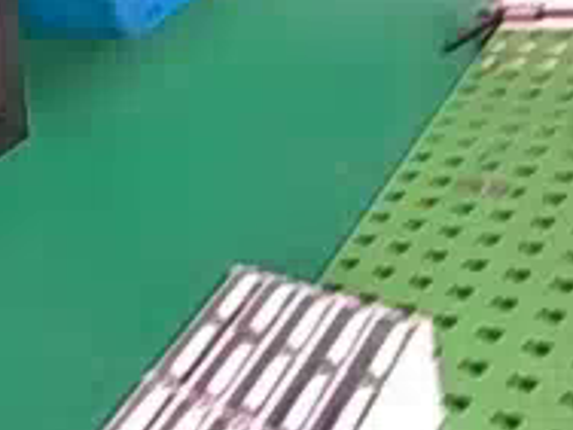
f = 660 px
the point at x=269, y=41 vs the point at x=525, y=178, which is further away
Between the point at x=269, y=41 and the point at x=525, y=178, the one lying at greater depth is the point at x=525, y=178.
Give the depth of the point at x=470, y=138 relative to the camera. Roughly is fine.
Measured from the camera, the point at x=470, y=138 is 1088 mm away.
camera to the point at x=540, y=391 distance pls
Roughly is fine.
The camera sees the point at x=540, y=391 at a depth of 737 mm.
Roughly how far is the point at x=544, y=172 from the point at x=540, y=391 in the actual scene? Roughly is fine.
The distance separating the point at x=544, y=172 and the point at x=540, y=391 is roughly 366 mm.
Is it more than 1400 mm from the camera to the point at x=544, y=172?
no
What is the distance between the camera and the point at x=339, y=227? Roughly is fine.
The scene depth at the point at x=339, y=227 is 947 mm.
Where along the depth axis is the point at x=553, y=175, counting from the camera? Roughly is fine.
The scene depth at the point at x=553, y=175 is 988 mm.
